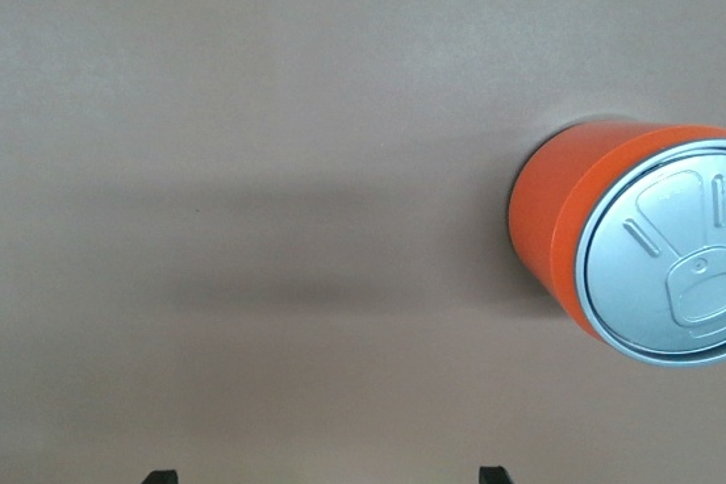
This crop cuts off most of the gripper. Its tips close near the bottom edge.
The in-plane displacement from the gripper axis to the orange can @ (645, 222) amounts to 206 mm right and 84 mm up.
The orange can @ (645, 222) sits 294 mm from the gripper's fingertips.
